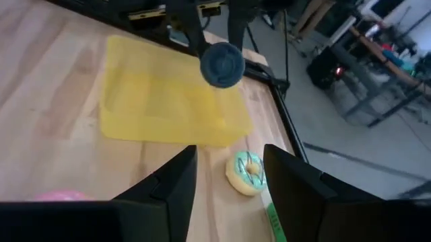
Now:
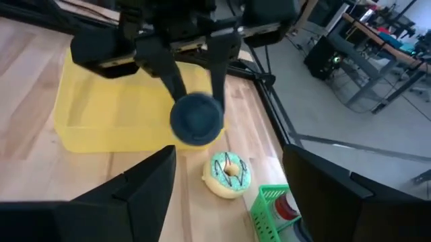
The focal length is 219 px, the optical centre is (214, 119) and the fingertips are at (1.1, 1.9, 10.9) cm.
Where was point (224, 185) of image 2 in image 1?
[246, 182]
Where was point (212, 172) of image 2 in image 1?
[236, 169]
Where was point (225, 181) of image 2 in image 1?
[248, 179]
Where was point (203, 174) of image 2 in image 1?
[226, 170]
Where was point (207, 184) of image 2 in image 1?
[229, 180]
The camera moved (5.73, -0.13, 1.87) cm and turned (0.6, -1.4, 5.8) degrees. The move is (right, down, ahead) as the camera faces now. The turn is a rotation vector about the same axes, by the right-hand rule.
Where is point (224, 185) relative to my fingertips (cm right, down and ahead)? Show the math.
Match in image 1: (246, 182)
Lens distortion: small
Without the rotation = (246, 182) rotated by (-0.6, 1.4, -5.8) degrees = (258, 181)
Shift in x = 258 - 224 = 34 px
Pixels from centre = 258 - 214 = 44 px
Depth = (focal length * move right - pixels from centre * move ahead) / shift = (219 * 5.73 - 44 * 1.87) / 34 = (1254.87 - 82.28) / 34 = 1172.59 / 34 = 34.5 cm
Right of the camera = (x - centre x) * depth / focal length = (224 - 214) * 34.5 / 219 = 1.6 cm
Down from the camera = (y - centre y) * depth / focal length = (185 - 119) * 34.5 / 219 = 10.4 cm
From the fingertips = (right, down, depth) - fingertips = (1.6, 10.4, 34.5) - (1.1, 1.9, 10.9) = (0.5, 8.5, 23.6) cm
If I closed now, would that point be between the fingertips? no
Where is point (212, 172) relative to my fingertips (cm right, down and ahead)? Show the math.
Match in image 1: (236, 169)
Lens distortion: small
Without the rotation = (236, 169) rotated by (-0.6, 1.4, -5.8) degrees = (247, 169)
Shift in x = 247 - 212 = 35 px
Pixels from centre = 247 - 214 = 33 px
Depth = (focal length * move right - pixels from centre * move ahead) / shift = (219 * 5.73 - 33 * 1.87) / 35 = (1254.87 - 61.71) / 35 = 1193.16 / 35 = 34.1 cm
Right of the camera = (x - centre x) * depth / focal length = (212 - 214) * 34.1 / 219 = -0.3 cm
Down from the camera = (y - centre y) * depth / focal length = (172 - 119) * 34.1 / 219 = 8.3 cm
From the fingertips = (right, down, depth) - fingertips = (-0.3, 8.3, 34.1) - (1.1, 1.9, 10.9) = (-1.4, 6.4, 23.2) cm
If I closed now, would that point be between the fingertips? no
